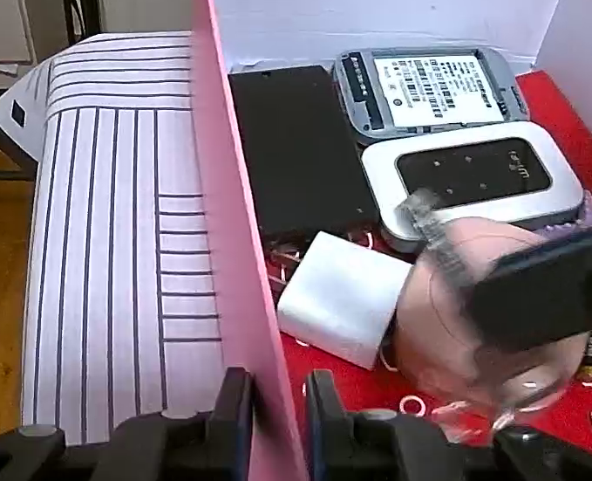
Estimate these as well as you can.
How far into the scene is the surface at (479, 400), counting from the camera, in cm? 21.7cm
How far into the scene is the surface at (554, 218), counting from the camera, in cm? 27.8cm
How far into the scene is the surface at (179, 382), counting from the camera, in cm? 24.3cm
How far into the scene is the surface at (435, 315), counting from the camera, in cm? 22.2cm
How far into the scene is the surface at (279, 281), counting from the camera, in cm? 25.5cm
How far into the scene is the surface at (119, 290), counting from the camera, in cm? 26.6cm
